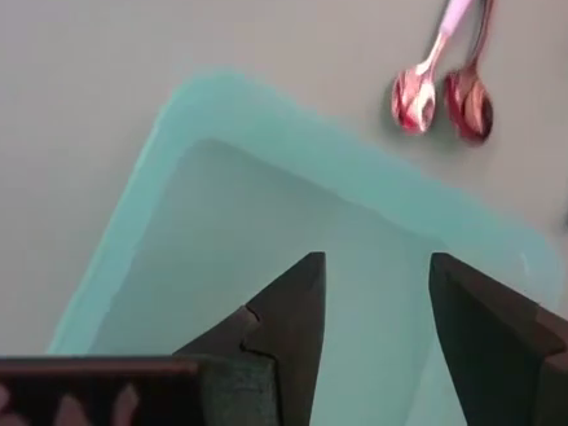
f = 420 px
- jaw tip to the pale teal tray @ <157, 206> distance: 0.121 m
